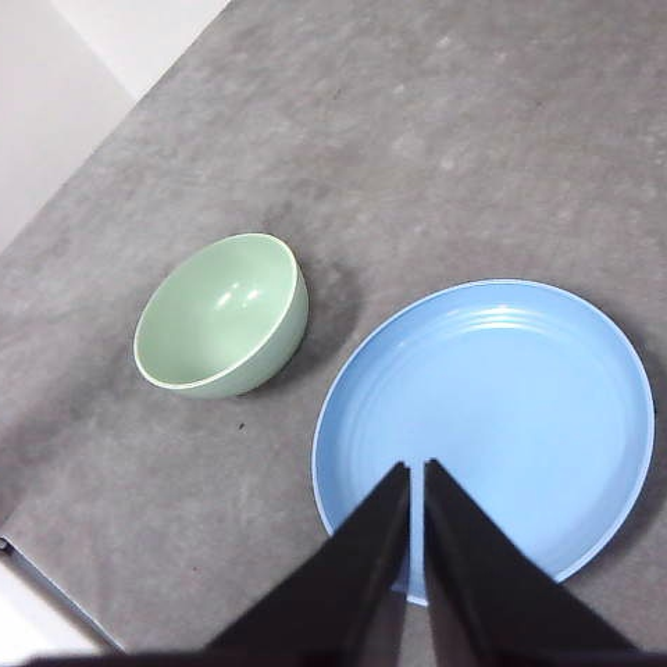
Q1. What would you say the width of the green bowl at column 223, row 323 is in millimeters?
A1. Roughly 135 mm

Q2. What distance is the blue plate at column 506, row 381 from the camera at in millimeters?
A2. Roughly 384 mm

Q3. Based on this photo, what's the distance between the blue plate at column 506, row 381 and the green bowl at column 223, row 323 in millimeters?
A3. Roughly 261 mm

